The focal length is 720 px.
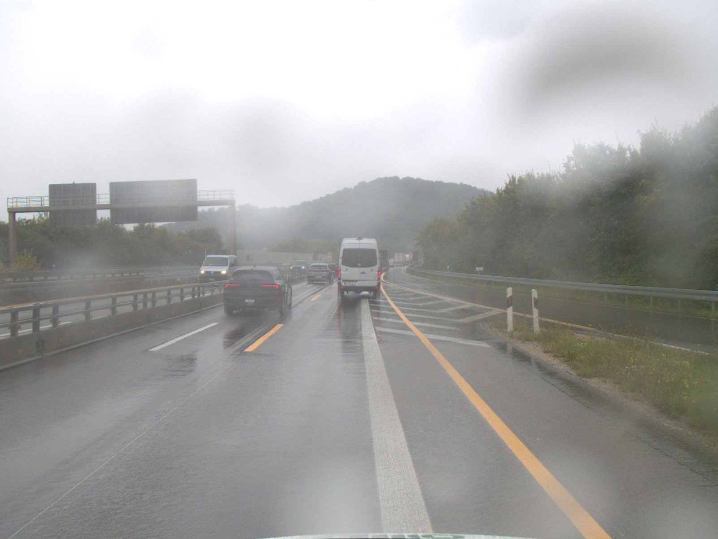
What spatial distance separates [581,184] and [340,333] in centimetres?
1870

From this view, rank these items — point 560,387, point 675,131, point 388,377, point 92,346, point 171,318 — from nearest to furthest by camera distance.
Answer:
point 560,387 < point 388,377 < point 92,346 < point 171,318 < point 675,131

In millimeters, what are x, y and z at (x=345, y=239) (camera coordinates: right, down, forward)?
(-601, -1299, 32388)

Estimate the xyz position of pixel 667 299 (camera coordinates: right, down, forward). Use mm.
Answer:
(13285, 1221, 30971)

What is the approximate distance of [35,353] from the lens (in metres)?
11.4

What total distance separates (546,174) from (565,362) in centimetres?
4381

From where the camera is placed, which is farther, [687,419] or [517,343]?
[517,343]

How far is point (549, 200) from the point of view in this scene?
152 feet

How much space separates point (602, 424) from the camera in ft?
23.5

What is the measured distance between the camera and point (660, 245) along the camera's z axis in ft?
111

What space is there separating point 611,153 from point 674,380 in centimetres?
3589

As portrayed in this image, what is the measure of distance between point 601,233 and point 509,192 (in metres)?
17.6

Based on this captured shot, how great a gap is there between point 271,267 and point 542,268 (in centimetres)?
3090

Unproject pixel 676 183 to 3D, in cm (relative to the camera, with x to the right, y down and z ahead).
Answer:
(1446, -375, 3273)

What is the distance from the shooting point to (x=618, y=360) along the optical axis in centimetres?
1088

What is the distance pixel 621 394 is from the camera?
8.95 m

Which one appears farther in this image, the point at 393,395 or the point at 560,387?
the point at 560,387

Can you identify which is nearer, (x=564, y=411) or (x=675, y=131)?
(x=564, y=411)

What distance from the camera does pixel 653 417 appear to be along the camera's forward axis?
294 inches

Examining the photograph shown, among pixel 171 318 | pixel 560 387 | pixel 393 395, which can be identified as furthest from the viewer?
pixel 171 318

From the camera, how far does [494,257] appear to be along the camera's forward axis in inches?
2475

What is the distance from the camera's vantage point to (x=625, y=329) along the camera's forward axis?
1382 centimetres

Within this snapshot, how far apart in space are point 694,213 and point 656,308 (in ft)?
20.5
